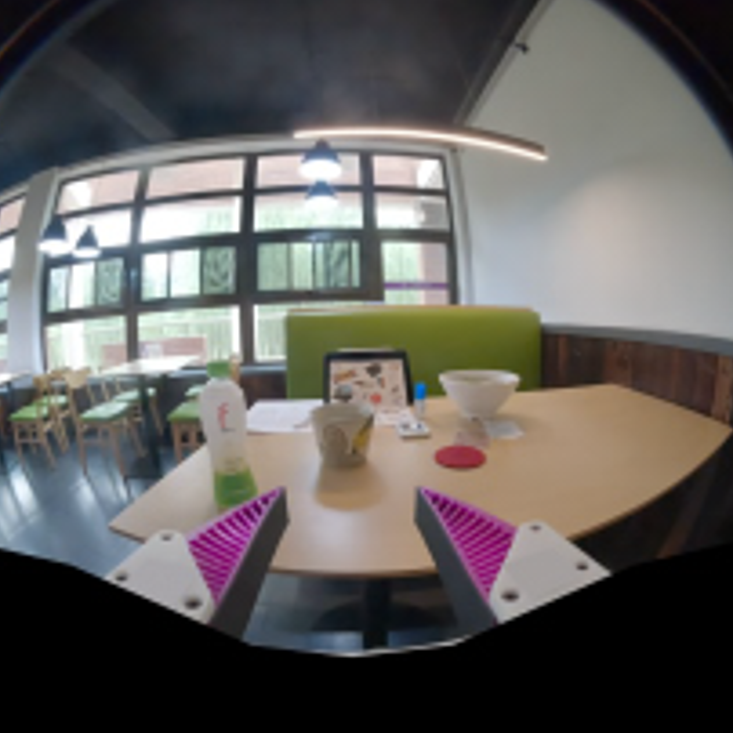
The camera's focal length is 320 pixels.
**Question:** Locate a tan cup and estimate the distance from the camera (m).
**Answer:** (346, 430), 0.474m

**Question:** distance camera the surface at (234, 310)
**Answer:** 3.145m

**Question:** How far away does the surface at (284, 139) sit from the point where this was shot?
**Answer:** 2.696m

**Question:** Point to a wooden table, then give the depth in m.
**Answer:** (527, 473), 0.423m

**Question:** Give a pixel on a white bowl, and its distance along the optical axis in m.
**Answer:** (480, 393), 0.657m

